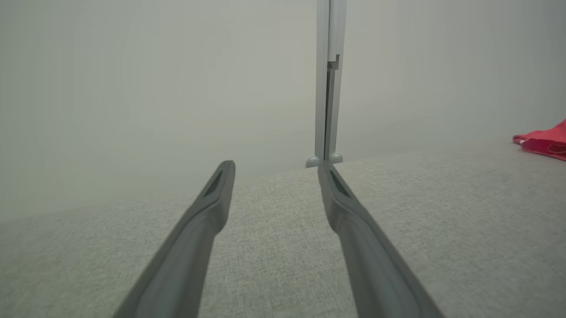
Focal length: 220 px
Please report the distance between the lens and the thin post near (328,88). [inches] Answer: Roughly 22.3 inches.
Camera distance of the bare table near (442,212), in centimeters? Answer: Around 18.9 centimeters.
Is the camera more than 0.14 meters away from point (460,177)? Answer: yes
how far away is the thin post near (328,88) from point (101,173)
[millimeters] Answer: Best guess: 593 millimeters.
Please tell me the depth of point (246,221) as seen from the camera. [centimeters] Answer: Its depth is about 19.9 centimeters.
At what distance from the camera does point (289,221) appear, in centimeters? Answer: It's about 19.4 centimeters away.
